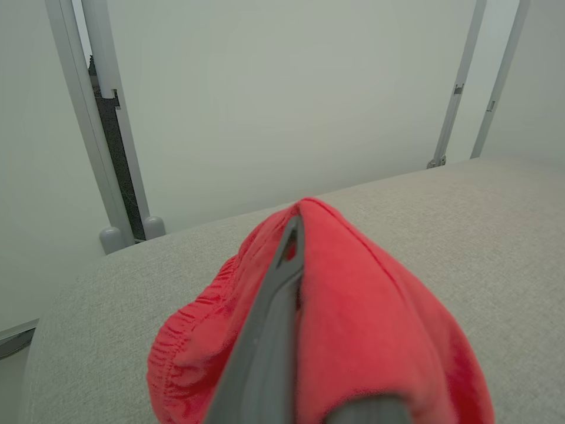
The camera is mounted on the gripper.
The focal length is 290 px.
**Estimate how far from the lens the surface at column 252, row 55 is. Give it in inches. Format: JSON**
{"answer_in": 22.8}

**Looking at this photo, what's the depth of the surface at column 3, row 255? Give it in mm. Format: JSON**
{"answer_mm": 527}

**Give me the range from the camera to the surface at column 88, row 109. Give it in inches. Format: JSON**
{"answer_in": 19.6}

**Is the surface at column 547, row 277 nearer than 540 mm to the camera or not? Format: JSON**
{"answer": true}

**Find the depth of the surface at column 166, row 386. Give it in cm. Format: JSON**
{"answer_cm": 12.8}

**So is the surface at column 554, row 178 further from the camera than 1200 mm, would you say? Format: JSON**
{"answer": false}

